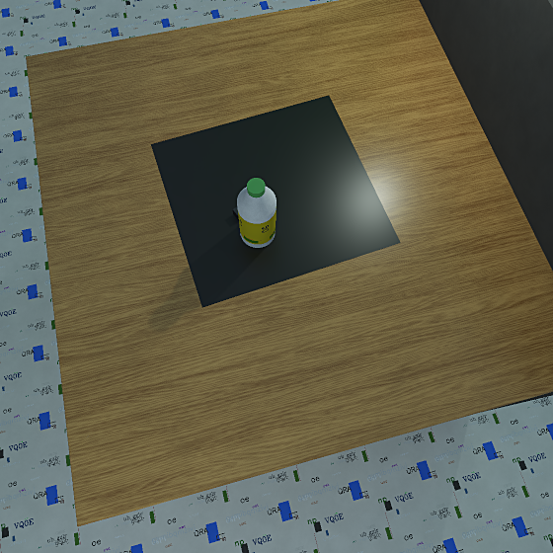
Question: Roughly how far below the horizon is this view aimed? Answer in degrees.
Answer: Approx. 69 degrees.

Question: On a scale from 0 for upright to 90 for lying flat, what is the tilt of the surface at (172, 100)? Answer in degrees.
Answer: Approx. 90 degrees.

